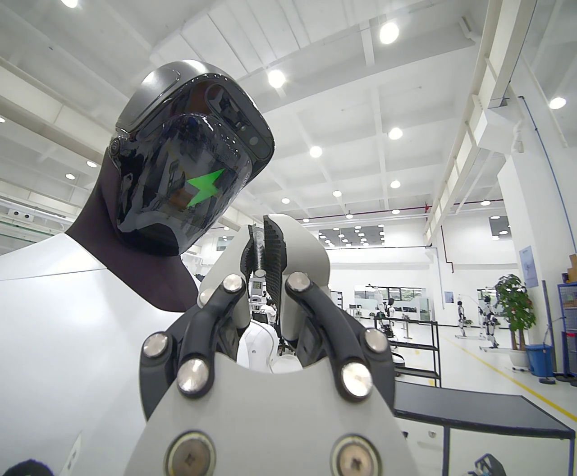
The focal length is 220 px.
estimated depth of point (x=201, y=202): 0.9 feet
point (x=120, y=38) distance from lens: 11.9 feet
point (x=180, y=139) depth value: 0.8 feet
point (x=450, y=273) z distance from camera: 20.0 feet
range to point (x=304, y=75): 14.5 feet
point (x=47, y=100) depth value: 13.7 feet
